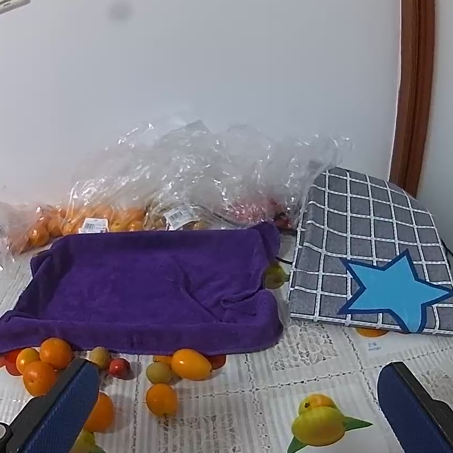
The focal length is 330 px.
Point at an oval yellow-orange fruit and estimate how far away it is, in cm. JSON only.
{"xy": [192, 363], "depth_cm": 33.0}
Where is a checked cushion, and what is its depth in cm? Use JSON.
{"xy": [372, 257], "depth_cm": 46.6}
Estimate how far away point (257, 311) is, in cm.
38.6
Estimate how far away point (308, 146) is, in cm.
52.1
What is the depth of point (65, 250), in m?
0.497
